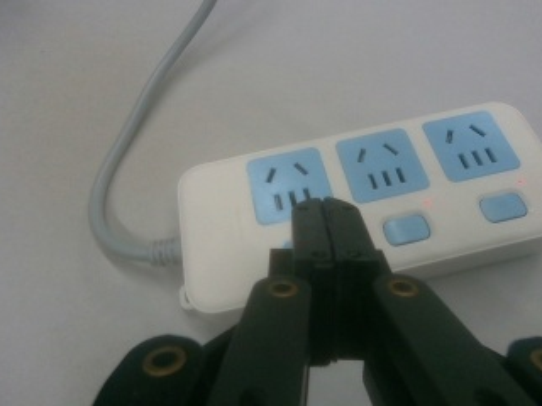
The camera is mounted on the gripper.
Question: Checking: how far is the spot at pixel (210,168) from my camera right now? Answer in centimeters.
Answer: 17 cm

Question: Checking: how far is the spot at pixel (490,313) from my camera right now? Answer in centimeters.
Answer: 16 cm

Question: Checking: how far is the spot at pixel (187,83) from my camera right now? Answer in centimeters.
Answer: 24 cm

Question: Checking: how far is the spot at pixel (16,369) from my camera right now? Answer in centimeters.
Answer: 17 cm

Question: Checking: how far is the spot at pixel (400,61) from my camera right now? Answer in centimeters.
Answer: 23 cm

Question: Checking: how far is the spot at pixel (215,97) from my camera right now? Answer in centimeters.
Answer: 23 cm

